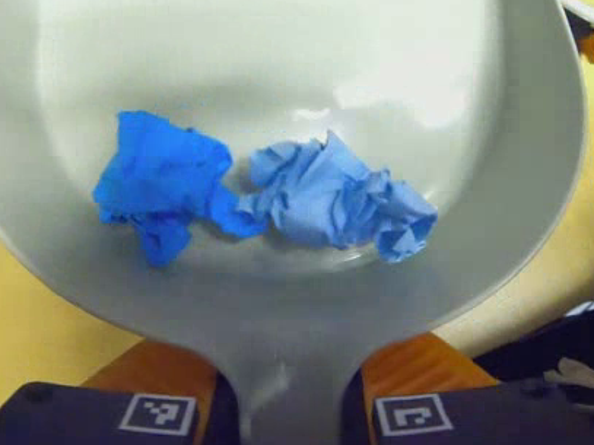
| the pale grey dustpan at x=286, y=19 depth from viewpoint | 148 mm. |
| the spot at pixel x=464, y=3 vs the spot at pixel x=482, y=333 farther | The spot at pixel x=482, y=333. |
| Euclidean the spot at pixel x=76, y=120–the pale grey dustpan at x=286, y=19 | 86 mm. |
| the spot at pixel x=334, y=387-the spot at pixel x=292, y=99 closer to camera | The spot at pixel x=334, y=387. |
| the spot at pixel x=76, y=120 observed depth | 150 mm. |
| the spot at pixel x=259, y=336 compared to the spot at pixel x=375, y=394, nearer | The spot at pixel x=375, y=394. |
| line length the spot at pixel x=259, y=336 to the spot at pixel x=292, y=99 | 91 mm. |
